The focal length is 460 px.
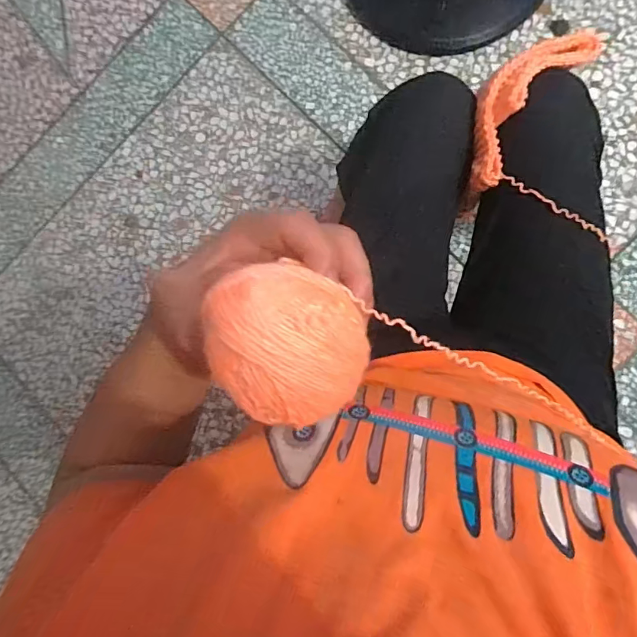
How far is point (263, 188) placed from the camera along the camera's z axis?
959 millimetres

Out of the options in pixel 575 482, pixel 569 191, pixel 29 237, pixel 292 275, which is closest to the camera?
pixel 292 275

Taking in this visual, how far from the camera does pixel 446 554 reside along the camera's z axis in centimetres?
22.4

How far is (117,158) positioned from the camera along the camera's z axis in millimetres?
1013

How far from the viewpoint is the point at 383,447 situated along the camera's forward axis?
274 mm

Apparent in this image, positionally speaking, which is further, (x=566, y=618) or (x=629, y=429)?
(x=629, y=429)

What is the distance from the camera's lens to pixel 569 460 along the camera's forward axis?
0.271 metres

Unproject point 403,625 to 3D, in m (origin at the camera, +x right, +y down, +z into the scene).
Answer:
(0.036, 0.130, 0.196)

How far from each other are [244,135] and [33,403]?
2.401 ft

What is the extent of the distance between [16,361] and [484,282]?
972 millimetres

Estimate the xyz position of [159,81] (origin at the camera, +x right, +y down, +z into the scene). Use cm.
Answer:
(-34.4, -51.3, 100.3)

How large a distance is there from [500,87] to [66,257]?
0.909 meters

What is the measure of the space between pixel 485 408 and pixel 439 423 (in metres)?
0.040

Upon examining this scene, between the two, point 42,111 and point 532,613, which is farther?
point 42,111

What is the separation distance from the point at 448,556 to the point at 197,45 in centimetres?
109.7

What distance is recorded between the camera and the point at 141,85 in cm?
101.0

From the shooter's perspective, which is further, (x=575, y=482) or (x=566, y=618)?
(x=575, y=482)

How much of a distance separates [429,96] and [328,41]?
0.585 m

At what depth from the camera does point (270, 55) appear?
38.33 inches

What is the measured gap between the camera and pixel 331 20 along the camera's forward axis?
37.67 inches

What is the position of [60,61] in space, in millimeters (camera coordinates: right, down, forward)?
(-585, -584, 1050)

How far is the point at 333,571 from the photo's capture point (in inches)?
8.53

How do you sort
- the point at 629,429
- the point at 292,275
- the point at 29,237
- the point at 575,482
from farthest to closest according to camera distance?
the point at 29,237, the point at 629,429, the point at 575,482, the point at 292,275
